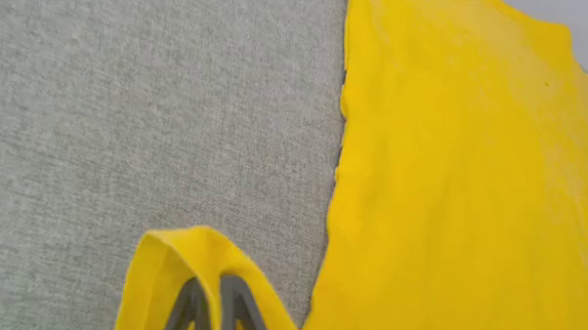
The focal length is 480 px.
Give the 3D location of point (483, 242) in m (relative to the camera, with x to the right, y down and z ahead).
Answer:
(0.082, 0.034, 0.220)

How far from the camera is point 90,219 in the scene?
0.418ft

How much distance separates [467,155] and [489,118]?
41 mm

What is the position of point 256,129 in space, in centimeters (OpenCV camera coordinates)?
(-1.4, -1.3, 17.5)

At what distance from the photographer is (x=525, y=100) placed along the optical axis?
1.018 ft

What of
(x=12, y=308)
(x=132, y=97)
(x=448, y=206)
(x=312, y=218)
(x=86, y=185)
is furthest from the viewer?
(x=448, y=206)

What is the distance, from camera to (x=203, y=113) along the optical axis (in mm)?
164

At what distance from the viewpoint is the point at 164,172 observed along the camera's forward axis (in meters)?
0.146

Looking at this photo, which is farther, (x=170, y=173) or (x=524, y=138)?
(x=524, y=138)

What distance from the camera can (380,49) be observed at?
237 mm

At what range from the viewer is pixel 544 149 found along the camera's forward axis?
0.294 metres

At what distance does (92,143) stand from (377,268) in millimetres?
106

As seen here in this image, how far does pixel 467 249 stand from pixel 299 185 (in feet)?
0.277

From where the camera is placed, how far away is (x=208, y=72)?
6.85 inches

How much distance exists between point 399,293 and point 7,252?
0.426 feet

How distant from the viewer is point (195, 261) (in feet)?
0.324

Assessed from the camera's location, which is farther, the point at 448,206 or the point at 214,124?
the point at 448,206

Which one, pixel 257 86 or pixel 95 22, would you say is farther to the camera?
pixel 257 86

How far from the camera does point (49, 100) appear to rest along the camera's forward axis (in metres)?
0.135

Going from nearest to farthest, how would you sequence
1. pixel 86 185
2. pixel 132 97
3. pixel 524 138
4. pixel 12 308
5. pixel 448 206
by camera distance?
pixel 12 308 → pixel 86 185 → pixel 132 97 → pixel 448 206 → pixel 524 138

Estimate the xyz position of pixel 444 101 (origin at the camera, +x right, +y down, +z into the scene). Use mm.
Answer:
(73, -30, 251)

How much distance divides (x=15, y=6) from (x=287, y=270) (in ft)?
0.386

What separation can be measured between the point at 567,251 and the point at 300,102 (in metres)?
0.168
